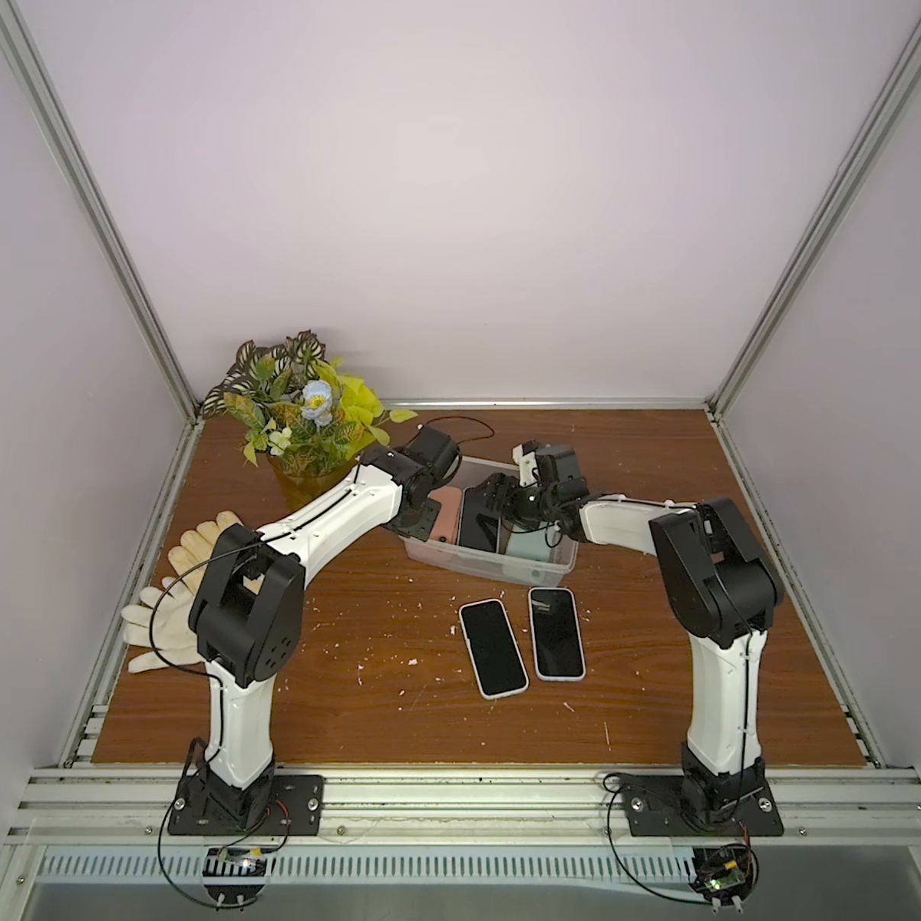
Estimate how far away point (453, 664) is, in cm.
88.1
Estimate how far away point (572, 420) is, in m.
1.216
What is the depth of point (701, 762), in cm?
65.8
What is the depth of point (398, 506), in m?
0.666
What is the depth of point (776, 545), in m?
1.064
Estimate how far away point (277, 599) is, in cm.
49.3
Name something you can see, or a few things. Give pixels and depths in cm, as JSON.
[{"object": "aluminium base rail", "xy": [538, 826], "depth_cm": 74.1}, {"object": "artificial green leafy plant", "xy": [305, 413], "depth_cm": 87.0}]
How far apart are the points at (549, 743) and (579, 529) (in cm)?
31.7
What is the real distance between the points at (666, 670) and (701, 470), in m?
0.438
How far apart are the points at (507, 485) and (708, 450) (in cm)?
53.5
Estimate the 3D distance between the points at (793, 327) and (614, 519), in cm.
62.8
